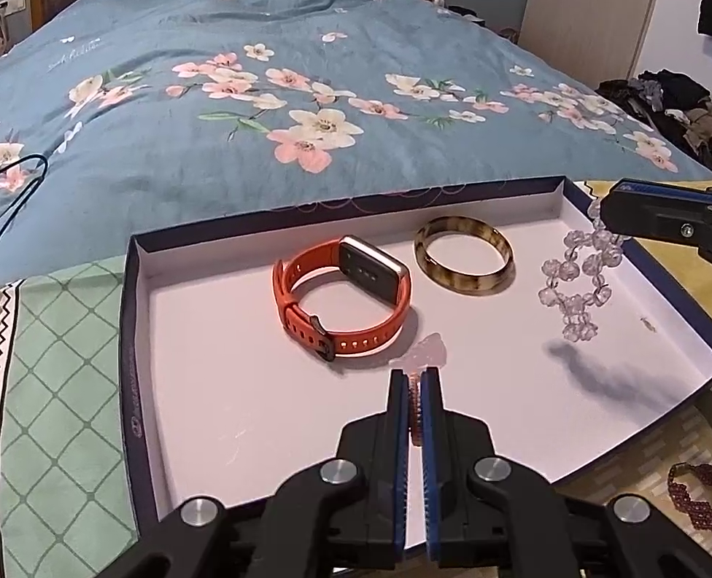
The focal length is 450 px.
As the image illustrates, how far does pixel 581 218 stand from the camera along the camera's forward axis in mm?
296

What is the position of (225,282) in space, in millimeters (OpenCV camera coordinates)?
(-74, -3, 245)

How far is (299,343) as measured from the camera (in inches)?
8.66

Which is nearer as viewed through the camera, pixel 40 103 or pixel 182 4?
pixel 40 103

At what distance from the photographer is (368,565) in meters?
0.070

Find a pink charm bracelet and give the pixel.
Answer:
(430,354)

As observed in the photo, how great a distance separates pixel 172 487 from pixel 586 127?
2.672 feet

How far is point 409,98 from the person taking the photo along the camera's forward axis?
28.77 inches

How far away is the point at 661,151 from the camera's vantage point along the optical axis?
66.4cm

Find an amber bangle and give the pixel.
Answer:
[465,259]

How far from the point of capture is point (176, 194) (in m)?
0.408

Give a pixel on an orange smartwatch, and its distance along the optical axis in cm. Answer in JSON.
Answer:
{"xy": [344, 302], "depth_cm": 24.0}

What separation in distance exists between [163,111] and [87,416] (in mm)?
429

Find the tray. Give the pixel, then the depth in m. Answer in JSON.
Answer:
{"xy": [202, 360], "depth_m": 0.208}

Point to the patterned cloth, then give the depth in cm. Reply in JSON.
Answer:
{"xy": [41, 382], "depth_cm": 18.8}

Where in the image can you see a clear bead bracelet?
[578, 283]

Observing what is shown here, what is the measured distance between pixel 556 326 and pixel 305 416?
0.485 ft

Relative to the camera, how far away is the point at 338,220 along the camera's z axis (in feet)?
0.862

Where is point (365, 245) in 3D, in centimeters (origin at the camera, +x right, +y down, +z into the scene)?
(0.5, -2.3, 23.6)

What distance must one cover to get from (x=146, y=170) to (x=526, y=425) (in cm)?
41.3

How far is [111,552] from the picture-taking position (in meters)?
0.137

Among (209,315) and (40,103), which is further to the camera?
(40,103)

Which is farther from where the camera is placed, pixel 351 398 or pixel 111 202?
pixel 111 202
